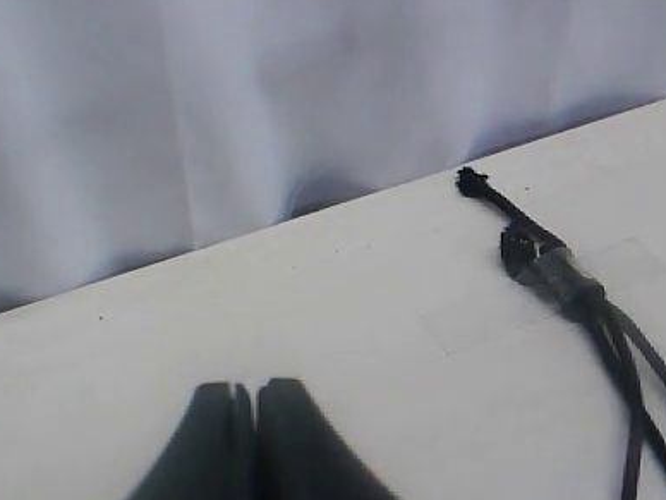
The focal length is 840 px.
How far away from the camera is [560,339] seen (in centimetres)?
48.0

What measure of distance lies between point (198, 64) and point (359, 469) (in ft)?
1.28

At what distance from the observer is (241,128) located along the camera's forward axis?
49.4cm

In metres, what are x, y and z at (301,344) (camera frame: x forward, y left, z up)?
(0.483, 0.018, -0.054)

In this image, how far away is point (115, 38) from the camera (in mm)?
423

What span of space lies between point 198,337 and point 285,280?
0.07 meters

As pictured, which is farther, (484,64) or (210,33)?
(484,64)

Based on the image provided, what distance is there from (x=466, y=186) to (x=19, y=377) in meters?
0.30

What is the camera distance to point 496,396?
45.5 cm

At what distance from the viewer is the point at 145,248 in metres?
0.53

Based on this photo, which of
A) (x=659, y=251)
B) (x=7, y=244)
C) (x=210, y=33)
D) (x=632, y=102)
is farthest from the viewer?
(x=632, y=102)

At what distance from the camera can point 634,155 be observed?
1.923ft

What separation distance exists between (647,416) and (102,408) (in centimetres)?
28.4

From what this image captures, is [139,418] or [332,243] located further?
[332,243]

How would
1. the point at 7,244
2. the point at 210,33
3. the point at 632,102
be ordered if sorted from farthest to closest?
1. the point at 632,102
2. the point at 7,244
3. the point at 210,33

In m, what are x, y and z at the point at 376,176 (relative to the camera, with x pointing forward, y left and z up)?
(0.571, -0.029, 0.049)

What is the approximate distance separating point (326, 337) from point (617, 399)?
6.06 inches

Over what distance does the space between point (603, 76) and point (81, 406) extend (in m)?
0.40

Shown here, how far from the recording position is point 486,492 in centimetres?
41.7

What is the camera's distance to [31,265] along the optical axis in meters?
0.50

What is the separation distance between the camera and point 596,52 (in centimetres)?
57.6

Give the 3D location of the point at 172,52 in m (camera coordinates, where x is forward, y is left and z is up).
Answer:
(0.442, 0.085, 0.104)
